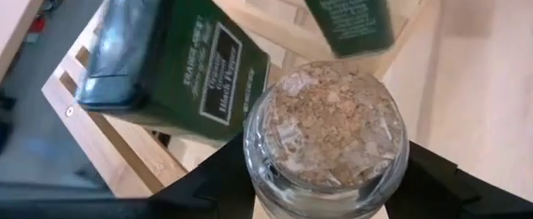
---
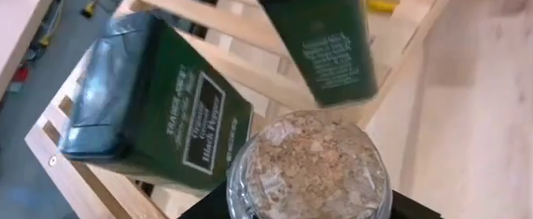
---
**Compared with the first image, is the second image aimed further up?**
yes

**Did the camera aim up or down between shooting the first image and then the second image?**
up

